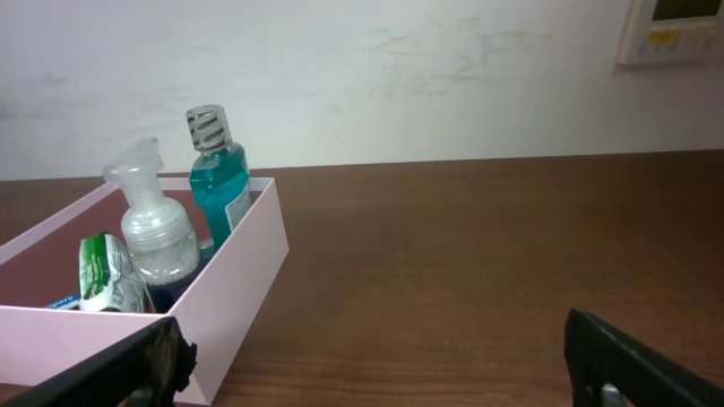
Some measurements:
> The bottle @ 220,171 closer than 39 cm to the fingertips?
yep
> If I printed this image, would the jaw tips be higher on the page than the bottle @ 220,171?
nope
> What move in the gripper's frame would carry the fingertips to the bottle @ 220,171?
left: 12.0 cm, down: 3.4 cm, forward: 22.2 cm
